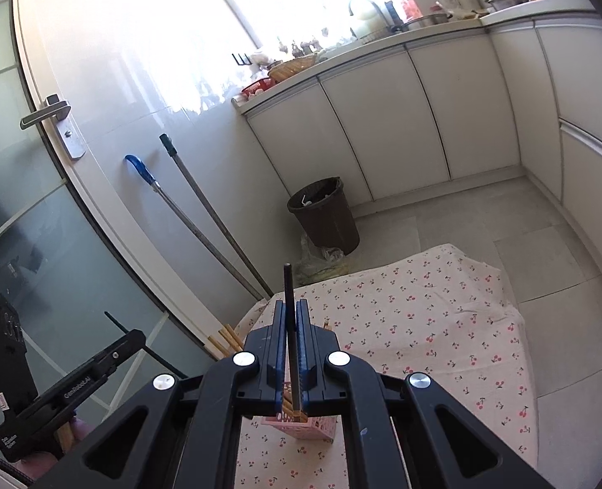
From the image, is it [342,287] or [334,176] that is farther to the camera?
[334,176]

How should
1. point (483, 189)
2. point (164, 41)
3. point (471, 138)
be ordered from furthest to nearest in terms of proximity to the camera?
point (483, 189), point (471, 138), point (164, 41)

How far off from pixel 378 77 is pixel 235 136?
664 mm

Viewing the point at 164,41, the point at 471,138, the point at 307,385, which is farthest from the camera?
the point at 471,138

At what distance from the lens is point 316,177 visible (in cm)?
122.6

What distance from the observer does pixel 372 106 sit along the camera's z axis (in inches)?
36.97

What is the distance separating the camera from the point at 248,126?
112.6cm

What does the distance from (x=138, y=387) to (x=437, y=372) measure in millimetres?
545

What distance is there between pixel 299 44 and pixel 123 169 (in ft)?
4.556

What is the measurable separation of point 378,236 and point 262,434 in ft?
3.132

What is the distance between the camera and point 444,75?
75.3 centimetres

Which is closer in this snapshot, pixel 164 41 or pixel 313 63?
pixel 164 41

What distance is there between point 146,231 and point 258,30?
162.5 centimetres

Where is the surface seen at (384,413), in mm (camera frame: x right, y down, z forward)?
(22, 43, 53)

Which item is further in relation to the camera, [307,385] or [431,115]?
[431,115]

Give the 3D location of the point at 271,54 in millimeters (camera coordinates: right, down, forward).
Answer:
(-177, -1244, 1338)

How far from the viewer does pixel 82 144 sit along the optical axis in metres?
0.351

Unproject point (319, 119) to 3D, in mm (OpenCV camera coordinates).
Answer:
(83, -550, 1038)

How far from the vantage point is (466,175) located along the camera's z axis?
39.08 inches

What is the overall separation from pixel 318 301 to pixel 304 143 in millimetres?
807

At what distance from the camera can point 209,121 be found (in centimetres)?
90.3

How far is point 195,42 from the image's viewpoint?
87.9cm

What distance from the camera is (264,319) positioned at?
0.635m
